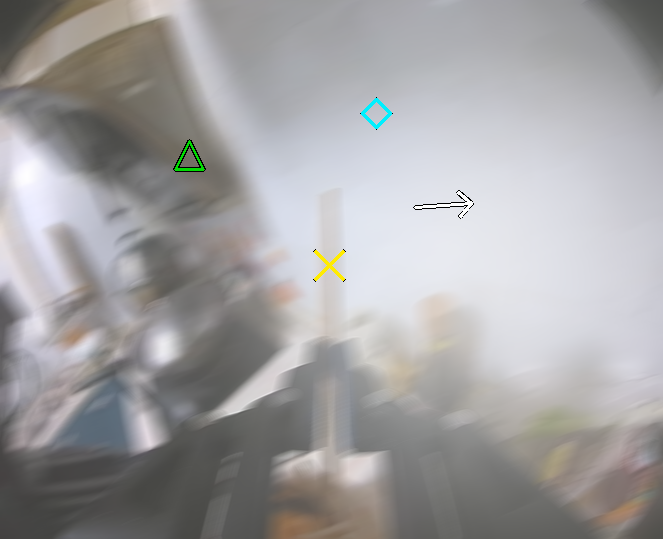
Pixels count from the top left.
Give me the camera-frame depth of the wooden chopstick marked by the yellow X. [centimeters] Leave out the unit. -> 13.5
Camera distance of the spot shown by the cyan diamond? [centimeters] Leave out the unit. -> 18.8
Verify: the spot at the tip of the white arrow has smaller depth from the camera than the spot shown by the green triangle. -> yes
